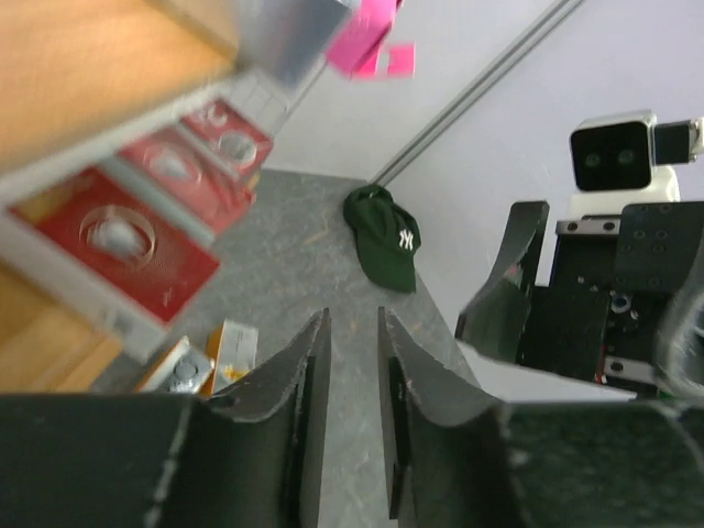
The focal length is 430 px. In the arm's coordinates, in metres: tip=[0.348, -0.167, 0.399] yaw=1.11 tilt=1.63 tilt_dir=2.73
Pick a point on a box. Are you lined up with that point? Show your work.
Box: pixel (99, 250)
Going straight down, the gripper lands at: (232, 416)
Error right in the image ≈ -0.084 m
Error up in the image ≈ 0.059 m
Image right, in the arm's axes = (cos(yaw), sin(yaw)) = (cos(1.11), sin(1.11)) = (0.445, 0.896)
Image up, in the arm's axes = (-sin(yaw), cos(yaw)) = (-0.896, 0.445)
Move = error right * image right + error up * image up = -0.084 * (0.445, 0.896) + 0.059 * (-0.896, 0.445) = (-0.090, -0.049) m
New position = tip + move = (0.348, -0.167) + (-0.090, -0.049) = (0.258, -0.216) m
Distance to move = sqrt((-0.090)^2 + (-0.049)^2) = 0.102 m
Lined up (within 0.02 m)? 0.102 >= 0.02, so no
